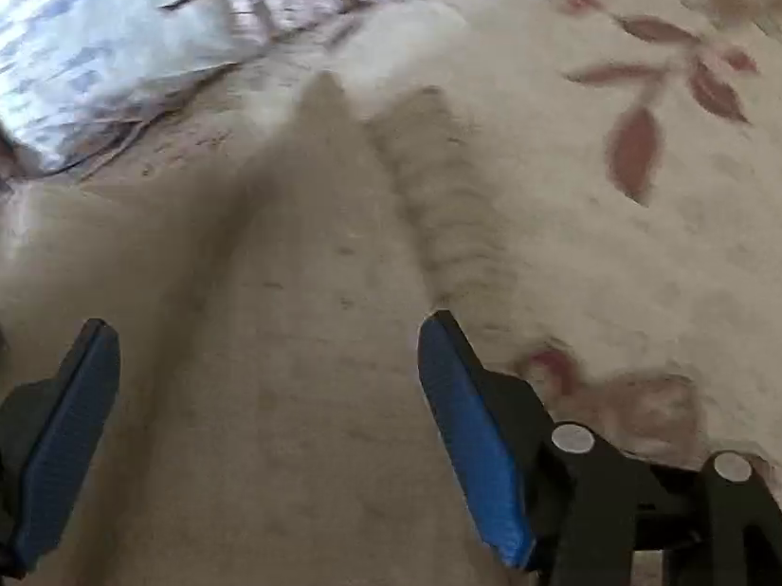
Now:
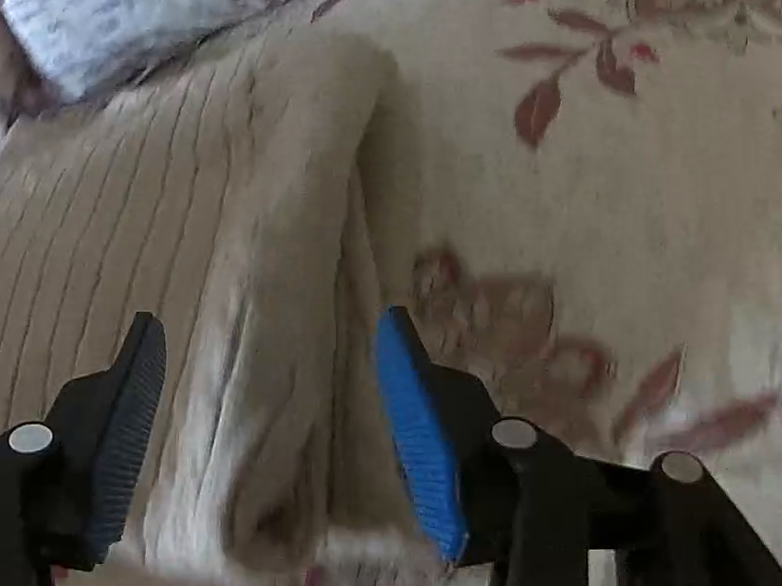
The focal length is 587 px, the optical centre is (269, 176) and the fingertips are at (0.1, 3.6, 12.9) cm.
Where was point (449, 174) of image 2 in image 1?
[543, 241]
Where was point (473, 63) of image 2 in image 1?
[542, 92]
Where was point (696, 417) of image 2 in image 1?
out of view
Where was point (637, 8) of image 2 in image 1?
[717, 9]
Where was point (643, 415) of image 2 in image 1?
out of view
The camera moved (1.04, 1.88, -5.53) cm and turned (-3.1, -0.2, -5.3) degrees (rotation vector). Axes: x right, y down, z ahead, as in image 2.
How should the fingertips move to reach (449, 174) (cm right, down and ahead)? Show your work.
Match in image 1: (543, 241)
Lens distortion: too large to triangulate
Estimated depth ~ 21.6 cm
Right of the camera ~ 6.9 cm
Down from the camera ~ -0.1 cm
From the fingertips = (right, down, depth) - fingertips = (6.9, -0.1, 21.6) - (0.1, 3.6, 12.9) = (6.8, -3.7, 8.7) cm
Between the fingers? no
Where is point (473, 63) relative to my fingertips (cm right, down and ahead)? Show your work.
Match in image 1: (542, 92)
Lens distortion: too large to triangulate
Estimated depth ~ 24.7 cm
Right of the camera ~ 9.1 cm
Down from the camera ~ -5.1 cm
From the fingertips = (right, down, depth) - fingertips = (9.1, -5.1, 24.7) - (0.1, 3.6, 12.9) = (9.0, -8.7, 11.8) cm
Between the fingers? no
